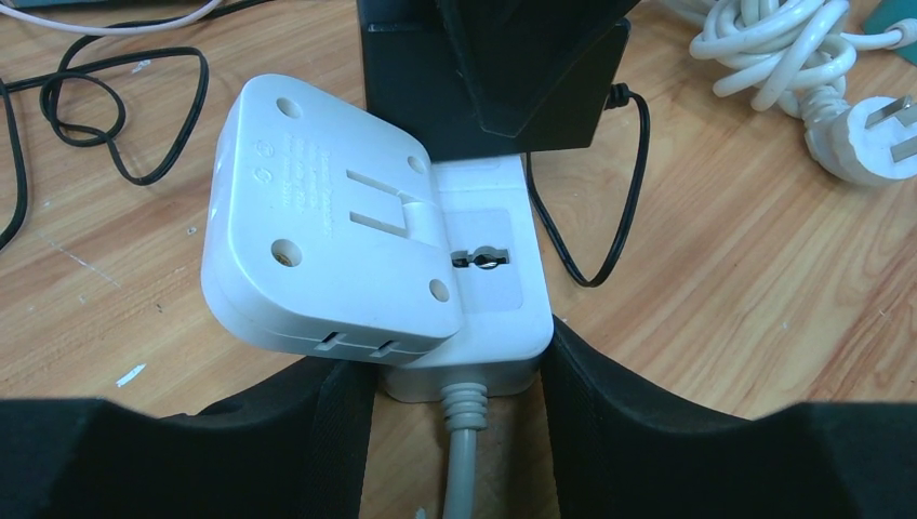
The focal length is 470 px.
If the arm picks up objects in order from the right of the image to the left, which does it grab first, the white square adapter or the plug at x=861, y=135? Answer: the plug
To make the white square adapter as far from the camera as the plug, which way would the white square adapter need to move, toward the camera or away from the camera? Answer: away from the camera
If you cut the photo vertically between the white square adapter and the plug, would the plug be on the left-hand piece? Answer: no
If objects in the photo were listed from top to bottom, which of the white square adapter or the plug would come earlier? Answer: the plug
